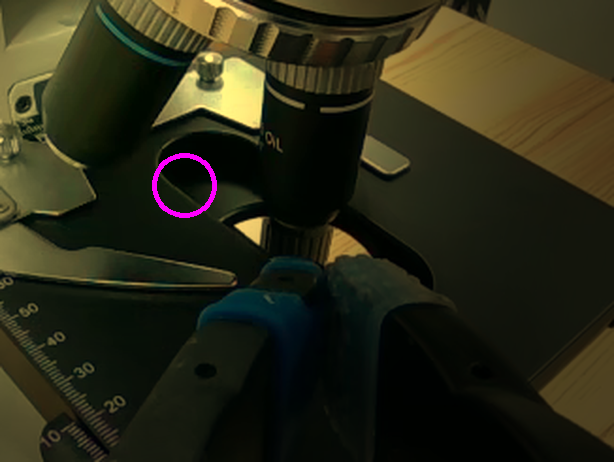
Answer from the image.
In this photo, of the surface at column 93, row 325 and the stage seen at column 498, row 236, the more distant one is the stage seen at column 498, row 236.
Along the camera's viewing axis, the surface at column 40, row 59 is 8.3 in out.
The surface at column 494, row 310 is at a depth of 6.3 in.
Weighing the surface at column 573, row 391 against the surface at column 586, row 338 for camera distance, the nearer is the surface at column 586, row 338.
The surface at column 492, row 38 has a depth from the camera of 27.7 in.
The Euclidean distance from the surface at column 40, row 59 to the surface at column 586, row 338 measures 6.4 in.
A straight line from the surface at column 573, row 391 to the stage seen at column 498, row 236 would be 9.6 in long.
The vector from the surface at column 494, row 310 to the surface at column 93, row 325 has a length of 3.3 in.
